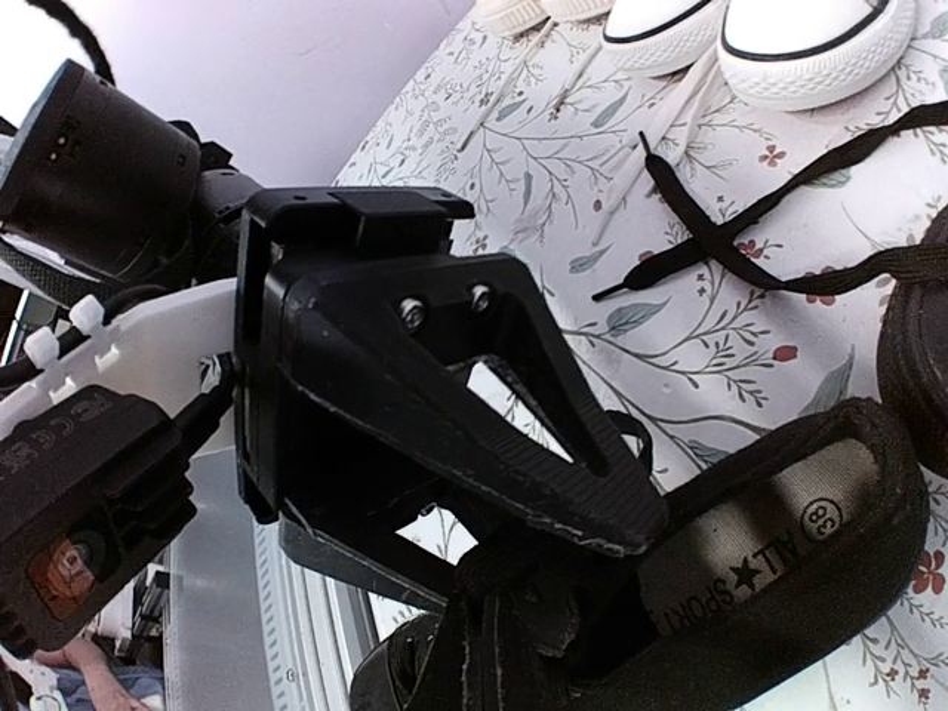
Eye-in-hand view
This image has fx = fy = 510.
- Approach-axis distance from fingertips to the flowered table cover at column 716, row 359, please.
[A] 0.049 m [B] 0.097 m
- [B]
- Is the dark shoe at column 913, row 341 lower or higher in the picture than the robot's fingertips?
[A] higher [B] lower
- [A]
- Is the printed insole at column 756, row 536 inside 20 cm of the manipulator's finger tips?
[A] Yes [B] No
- [A]
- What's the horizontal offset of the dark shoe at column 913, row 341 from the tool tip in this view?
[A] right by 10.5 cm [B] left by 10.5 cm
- [A]
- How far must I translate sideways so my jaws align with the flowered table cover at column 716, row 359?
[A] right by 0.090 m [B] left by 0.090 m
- [A]
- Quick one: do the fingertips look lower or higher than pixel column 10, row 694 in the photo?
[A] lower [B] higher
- [B]
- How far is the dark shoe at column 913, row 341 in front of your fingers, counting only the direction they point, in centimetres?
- 2.1 cm
